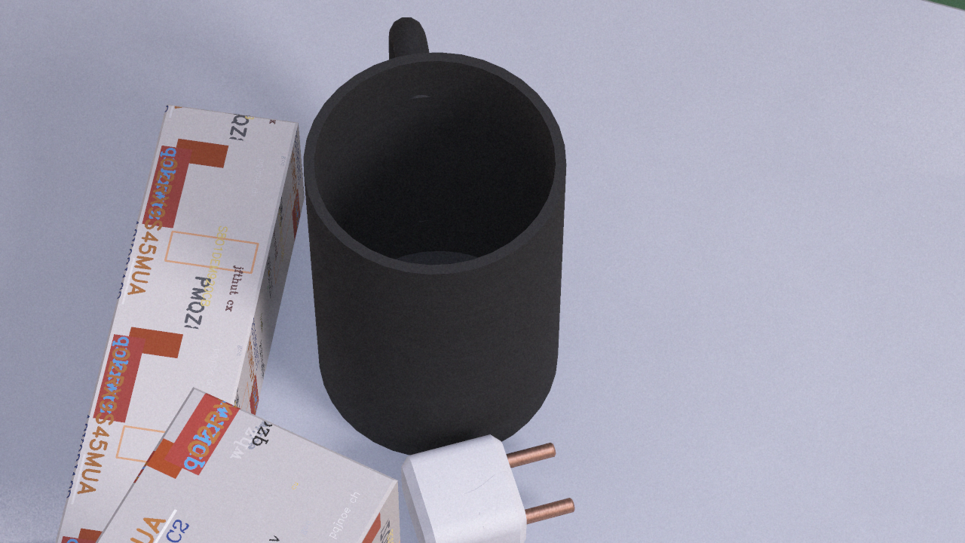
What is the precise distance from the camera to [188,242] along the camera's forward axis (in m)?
1.00

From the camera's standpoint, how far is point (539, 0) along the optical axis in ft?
3.60

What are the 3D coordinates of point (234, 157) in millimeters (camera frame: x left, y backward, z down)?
(74, -1013, -34)

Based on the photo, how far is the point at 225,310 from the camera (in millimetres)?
986

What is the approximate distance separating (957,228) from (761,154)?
6.5 centimetres

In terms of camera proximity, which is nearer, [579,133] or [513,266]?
[513,266]

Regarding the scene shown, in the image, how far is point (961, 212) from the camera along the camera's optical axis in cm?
105.6

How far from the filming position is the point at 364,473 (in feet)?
2.70

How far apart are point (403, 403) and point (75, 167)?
0.15 metres

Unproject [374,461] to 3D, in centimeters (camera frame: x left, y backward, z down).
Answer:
(3.2, -101.1, 5.7)

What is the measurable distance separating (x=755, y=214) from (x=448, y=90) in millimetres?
134

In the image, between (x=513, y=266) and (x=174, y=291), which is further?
(x=174, y=291)

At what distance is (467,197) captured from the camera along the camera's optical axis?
1014 millimetres

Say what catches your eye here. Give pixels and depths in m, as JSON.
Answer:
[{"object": "plug", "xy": [473, 492], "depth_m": 0.980}]

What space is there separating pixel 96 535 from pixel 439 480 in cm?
10.2

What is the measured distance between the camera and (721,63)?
42.69 inches

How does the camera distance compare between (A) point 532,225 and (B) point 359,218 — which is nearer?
(A) point 532,225

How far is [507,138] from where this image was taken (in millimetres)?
976
